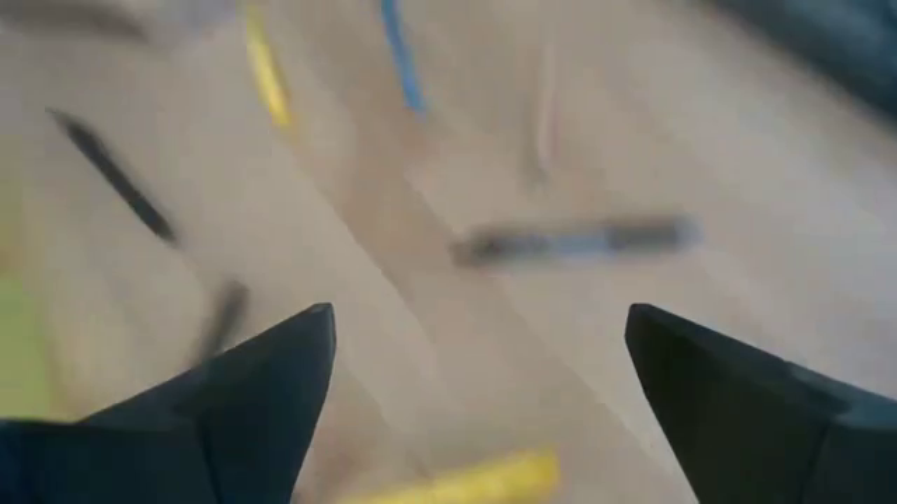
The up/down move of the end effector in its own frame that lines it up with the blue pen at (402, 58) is 0.072 meters up.
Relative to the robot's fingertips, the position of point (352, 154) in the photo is higher.
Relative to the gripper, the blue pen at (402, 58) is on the left.
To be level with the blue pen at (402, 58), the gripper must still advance 0.255 meters.
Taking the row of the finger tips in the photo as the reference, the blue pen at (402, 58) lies above it.
